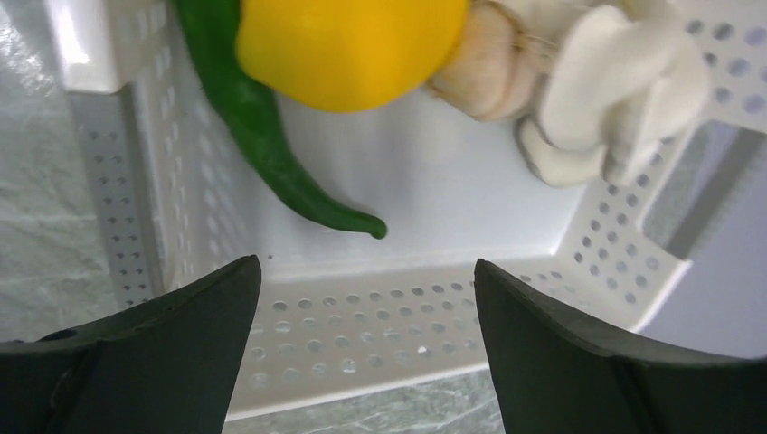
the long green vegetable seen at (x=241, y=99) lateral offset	Left by 5.1 cm
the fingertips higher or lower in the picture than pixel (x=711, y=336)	Higher
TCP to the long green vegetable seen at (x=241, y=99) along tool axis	5.3 cm
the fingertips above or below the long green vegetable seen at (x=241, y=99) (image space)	Below
